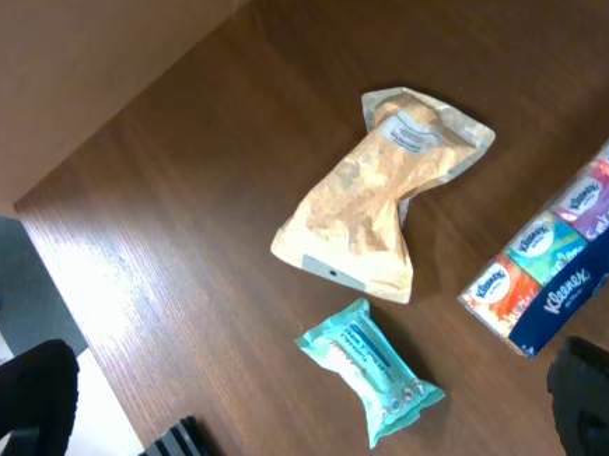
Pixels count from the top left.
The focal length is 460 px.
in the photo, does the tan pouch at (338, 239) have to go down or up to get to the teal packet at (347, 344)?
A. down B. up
A

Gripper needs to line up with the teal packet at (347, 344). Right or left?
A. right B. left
A

